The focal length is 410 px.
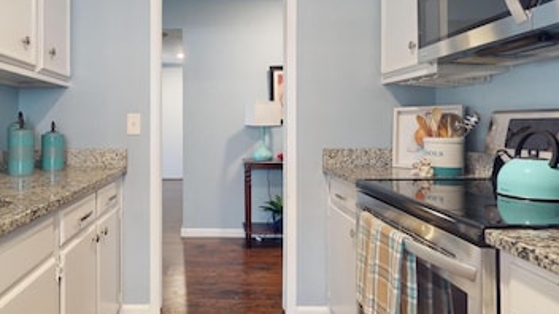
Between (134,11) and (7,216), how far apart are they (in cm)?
159

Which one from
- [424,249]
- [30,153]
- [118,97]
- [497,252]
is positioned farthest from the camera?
[118,97]

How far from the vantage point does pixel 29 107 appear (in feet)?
7.09

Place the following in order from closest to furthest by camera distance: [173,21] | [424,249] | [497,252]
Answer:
1. [497,252]
2. [424,249]
3. [173,21]

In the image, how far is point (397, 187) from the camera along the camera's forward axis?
5.52 ft

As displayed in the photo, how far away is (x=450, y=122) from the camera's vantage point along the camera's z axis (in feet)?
7.36

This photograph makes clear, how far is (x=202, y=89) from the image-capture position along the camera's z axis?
4.06 m

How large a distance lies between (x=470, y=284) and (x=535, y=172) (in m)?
0.48

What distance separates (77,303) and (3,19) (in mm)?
1154

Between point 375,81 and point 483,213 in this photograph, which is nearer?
point 483,213

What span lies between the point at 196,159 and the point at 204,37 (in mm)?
1236

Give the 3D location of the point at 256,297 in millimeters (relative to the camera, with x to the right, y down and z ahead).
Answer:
(-174, 878, 2710)

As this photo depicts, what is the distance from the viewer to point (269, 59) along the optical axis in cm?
416

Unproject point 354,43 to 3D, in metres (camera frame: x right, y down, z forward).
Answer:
(0.41, -0.65, 2.44)

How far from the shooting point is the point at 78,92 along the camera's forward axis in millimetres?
2197

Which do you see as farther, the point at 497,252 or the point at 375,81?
the point at 375,81

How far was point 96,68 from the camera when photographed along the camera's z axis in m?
2.20

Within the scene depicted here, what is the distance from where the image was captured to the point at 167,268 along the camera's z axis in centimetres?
313

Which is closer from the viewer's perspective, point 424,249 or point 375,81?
point 424,249

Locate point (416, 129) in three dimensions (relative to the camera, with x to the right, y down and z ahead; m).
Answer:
(0.70, -0.16, 2.36)

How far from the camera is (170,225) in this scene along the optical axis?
450 centimetres

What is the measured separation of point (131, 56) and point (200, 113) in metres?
1.85

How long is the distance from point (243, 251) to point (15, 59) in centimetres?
256
